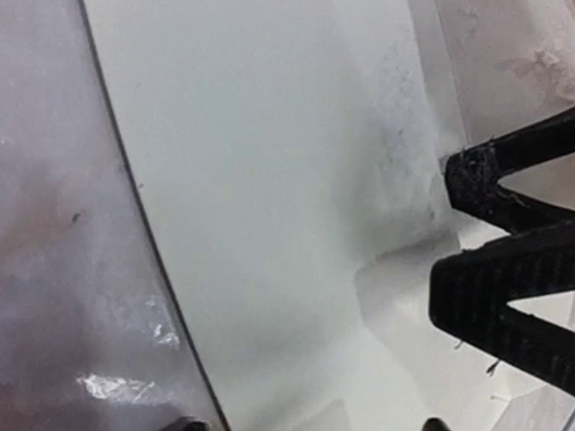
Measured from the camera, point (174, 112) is 93 millimeters away.
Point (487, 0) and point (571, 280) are 127 millimeters apart.
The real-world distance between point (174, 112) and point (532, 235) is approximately 70 millimeters.
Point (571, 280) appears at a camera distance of 85 millimeters.
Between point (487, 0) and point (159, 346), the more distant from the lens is point (487, 0).
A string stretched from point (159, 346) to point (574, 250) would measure 76 millimeters.
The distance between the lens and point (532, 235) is 92 millimeters.
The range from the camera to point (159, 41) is 90 millimeters.
